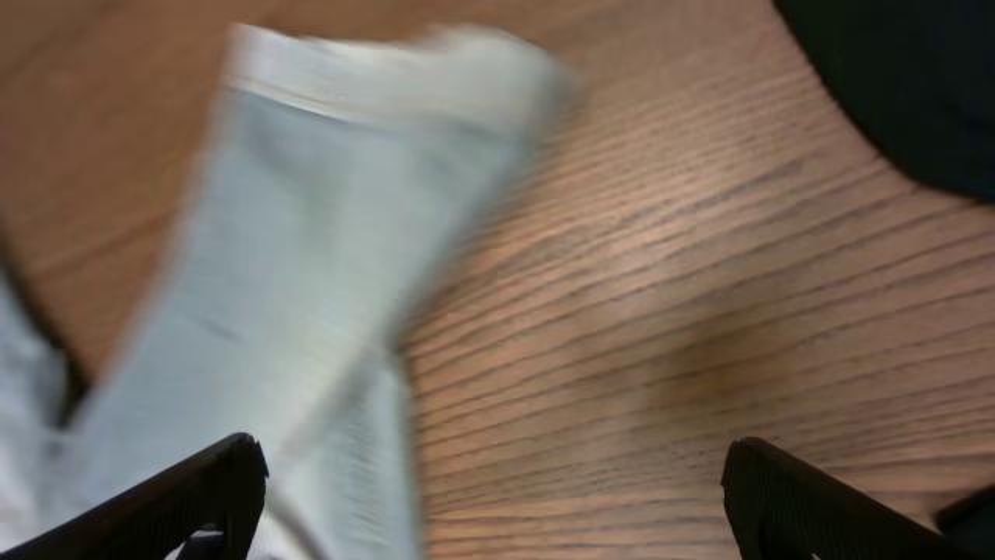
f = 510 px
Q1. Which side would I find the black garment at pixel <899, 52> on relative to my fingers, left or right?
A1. right

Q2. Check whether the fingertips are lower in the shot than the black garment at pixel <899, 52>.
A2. yes

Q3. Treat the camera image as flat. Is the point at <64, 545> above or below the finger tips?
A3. below

